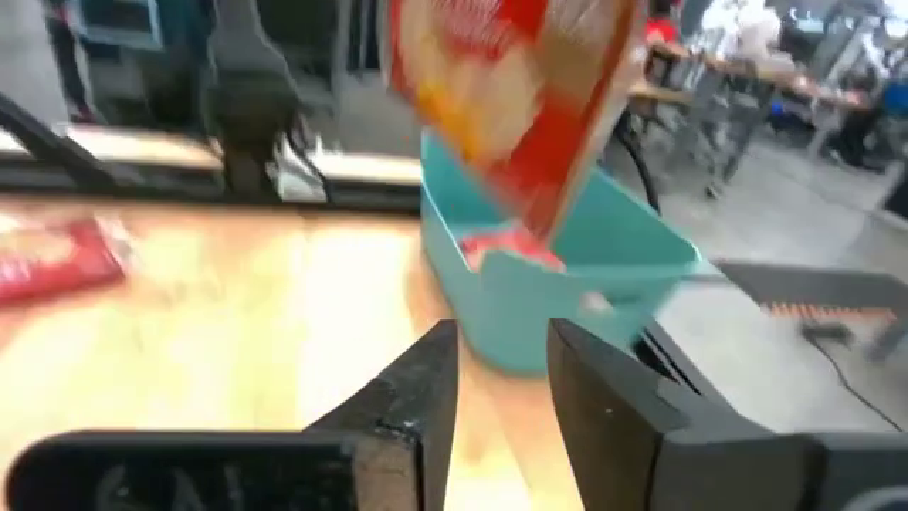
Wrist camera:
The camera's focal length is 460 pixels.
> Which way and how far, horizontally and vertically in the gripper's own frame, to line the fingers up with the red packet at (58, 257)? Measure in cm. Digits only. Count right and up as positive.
-33.1, -7.2
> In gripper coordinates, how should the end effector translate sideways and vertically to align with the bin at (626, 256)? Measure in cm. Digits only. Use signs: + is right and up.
15.4, -9.9
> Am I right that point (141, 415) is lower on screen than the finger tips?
yes
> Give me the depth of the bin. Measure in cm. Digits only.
44.5
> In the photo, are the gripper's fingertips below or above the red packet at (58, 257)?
below
